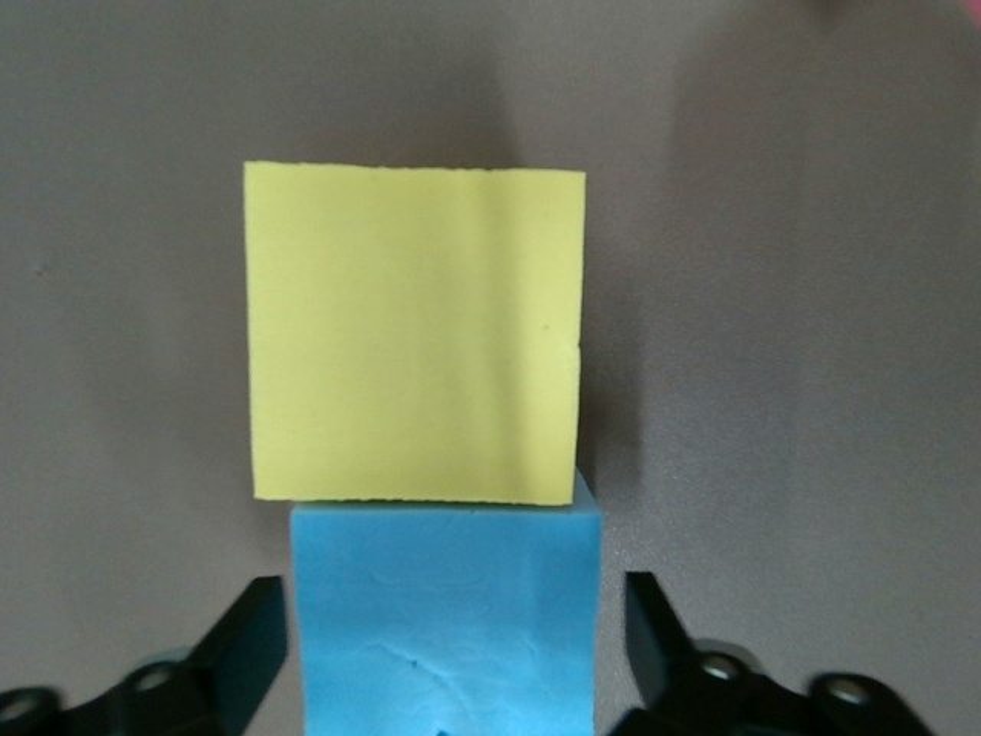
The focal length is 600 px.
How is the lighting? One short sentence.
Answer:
The lighting is dim and soft, with faint shadows on the surface.
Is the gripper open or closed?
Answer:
Open, fingers apart
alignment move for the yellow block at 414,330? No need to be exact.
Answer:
left: 0.00 m, up: 0.07 m
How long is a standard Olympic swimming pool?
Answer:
50 metres
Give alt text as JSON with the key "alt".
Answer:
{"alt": "A yellow block and a blue block on a grey surface, with black gripper fingers at the bottom corners"}
